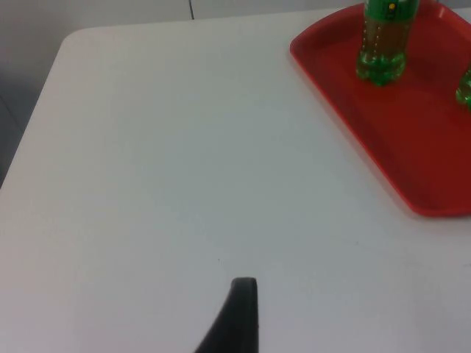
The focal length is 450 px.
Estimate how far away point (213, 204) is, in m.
0.495
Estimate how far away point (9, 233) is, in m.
0.492
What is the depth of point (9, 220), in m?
0.503
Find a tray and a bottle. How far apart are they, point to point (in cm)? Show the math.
Tray: pixel (412, 147), depth ≈ 52.4 cm
Bottle: pixel (383, 44), depth ≈ 55.5 cm
Difference in the image plane ≈ 13.1 cm
Depth difference = 55.5 - 52.4 = 3.1 cm
Distance = sqrt(difference in the image plane^2 + depth difference^2) = sqrt(13.1^2 + 3.1^2) = 13.5 cm
